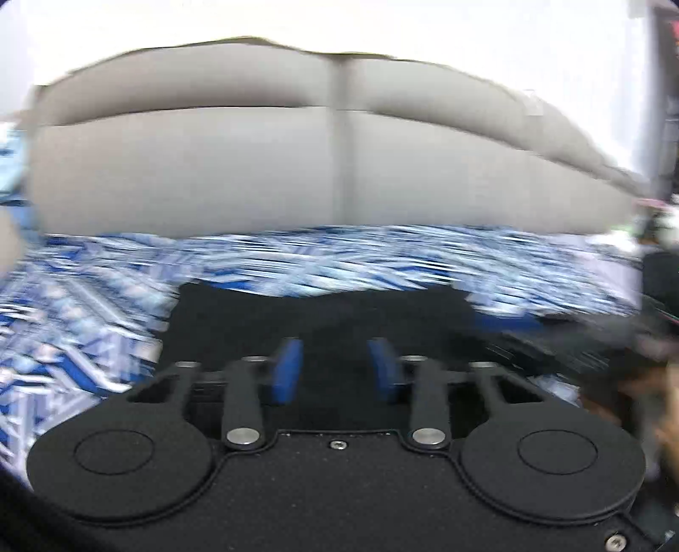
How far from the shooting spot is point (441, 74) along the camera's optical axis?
0.616 meters

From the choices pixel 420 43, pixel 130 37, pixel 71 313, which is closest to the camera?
pixel 71 313

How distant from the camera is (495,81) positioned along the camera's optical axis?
0.688 m

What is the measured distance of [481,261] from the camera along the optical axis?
0.517 m

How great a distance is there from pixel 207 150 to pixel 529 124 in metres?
0.901

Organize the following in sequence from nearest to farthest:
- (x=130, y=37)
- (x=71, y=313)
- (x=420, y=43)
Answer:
(x=71, y=313) < (x=130, y=37) < (x=420, y=43)

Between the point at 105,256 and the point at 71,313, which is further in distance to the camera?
the point at 105,256

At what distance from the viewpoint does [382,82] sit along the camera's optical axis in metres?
0.592

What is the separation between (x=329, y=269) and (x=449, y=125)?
0.499 meters

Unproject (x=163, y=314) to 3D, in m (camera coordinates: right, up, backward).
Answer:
(-0.188, -0.048, -0.304)

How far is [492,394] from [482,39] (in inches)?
39.95

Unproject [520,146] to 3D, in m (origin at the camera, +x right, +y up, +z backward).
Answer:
(0.540, 0.362, -0.771)

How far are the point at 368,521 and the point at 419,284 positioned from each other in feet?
1.278

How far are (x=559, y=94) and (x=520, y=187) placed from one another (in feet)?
1.723

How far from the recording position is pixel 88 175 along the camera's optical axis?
419 mm

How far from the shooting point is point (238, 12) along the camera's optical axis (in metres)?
0.476

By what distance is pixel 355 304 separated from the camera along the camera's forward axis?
0.324 m

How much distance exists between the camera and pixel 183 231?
1.663ft

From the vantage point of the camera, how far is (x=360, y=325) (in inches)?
11.46

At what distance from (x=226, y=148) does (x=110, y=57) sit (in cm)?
33.2

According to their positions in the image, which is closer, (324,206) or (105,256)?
(105,256)

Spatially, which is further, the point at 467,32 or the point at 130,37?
the point at 467,32

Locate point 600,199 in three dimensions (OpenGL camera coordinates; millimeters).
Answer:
(1100, 292, -963)
